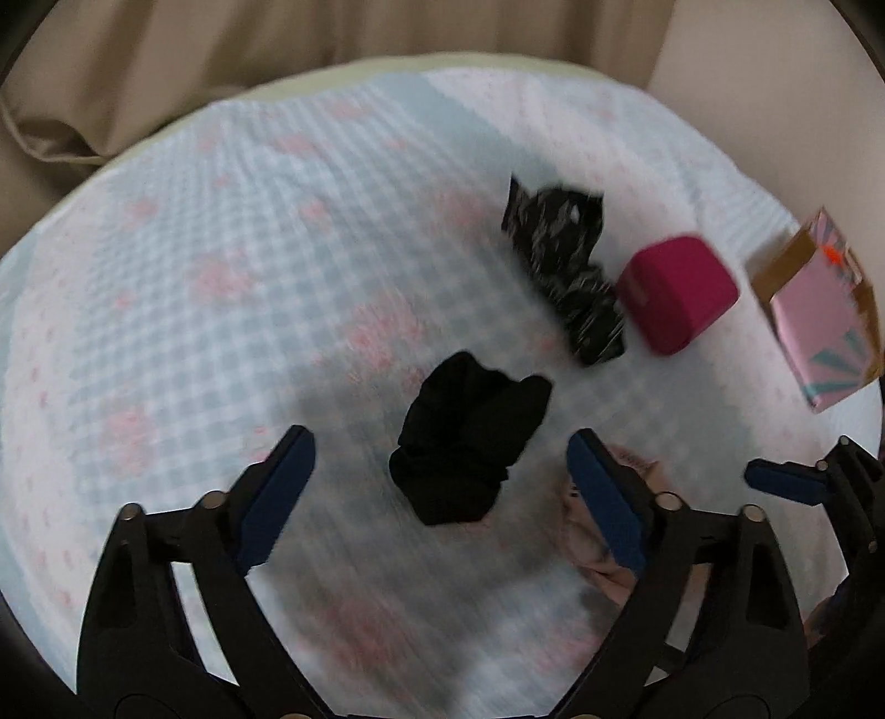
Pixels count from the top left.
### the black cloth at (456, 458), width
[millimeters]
around 53 mm

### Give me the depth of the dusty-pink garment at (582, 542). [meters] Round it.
around 0.14 m

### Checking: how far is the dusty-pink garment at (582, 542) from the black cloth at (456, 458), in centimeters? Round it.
around 8 cm

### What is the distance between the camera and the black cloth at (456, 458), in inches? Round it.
around 6 in

